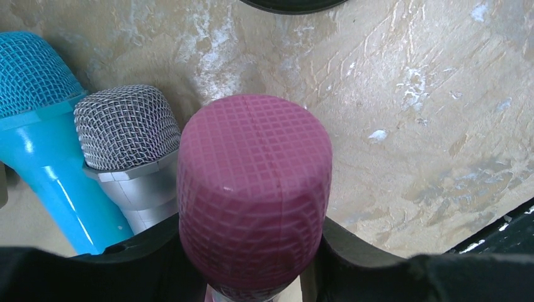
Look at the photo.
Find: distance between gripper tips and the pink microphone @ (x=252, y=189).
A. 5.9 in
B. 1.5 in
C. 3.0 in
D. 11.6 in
C

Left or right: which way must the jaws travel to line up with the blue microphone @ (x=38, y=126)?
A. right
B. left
B

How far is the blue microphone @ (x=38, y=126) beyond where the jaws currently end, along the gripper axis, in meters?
0.005 m

